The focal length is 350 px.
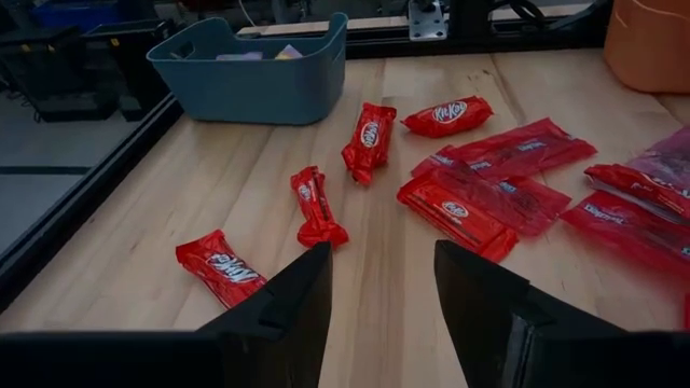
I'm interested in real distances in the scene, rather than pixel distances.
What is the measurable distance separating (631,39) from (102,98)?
8.992 feet

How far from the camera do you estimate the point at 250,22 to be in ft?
8.963

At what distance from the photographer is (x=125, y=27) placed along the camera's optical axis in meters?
1.965

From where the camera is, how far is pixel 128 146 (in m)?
0.353

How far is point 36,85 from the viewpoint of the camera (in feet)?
7.320

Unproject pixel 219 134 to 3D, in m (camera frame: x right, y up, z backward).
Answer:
(-0.142, 0.070, -0.387)

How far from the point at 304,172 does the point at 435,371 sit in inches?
6.89

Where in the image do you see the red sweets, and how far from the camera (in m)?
(316,205), 0.259 m

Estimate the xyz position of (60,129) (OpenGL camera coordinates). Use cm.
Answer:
(-186.8, 43.8, -225.0)

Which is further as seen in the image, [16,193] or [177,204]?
[16,193]

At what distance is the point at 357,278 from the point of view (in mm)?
231

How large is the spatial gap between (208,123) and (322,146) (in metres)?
0.153

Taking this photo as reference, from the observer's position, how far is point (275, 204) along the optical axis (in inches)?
11.57

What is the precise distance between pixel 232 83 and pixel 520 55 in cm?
36.5

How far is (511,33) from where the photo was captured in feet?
1.518

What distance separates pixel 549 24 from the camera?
0.463 m

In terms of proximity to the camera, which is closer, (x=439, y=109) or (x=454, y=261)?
(x=454, y=261)

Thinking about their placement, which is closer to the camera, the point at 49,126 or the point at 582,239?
the point at 582,239
